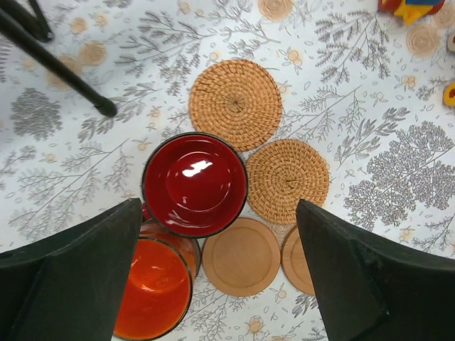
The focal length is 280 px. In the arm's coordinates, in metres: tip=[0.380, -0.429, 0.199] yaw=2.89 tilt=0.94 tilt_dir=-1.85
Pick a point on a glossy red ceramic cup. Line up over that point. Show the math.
Glossy red ceramic cup: at (195, 179)
Spot straight below the gripper: (214, 198)
Gap right in the picture ≈ -0.022 m
Gap up in the picture ≈ 0.021 m
Picture right, in the arm's axes = (cos(yaw), sin(yaw)) = (cos(2.89), sin(2.89)) = (-0.969, 0.249)
Picture up, in the arm's axes = (-sin(yaw), cos(yaw)) = (-0.249, -0.969)
Move = gap right × picture right + gap up × picture up = -0.022 × (-0.969, 0.249) + 0.021 × (-0.249, -0.969) = (0.016, -0.026) m
Target = tip + move = (0.380, -0.429) + (0.016, -0.026) = (0.396, -0.455) m
Distance to move = √(0.016² + (-0.026)²) = 0.031 m
Lined up before moving (within 0.02 m)? 0.031 ≥ 0.02, so no
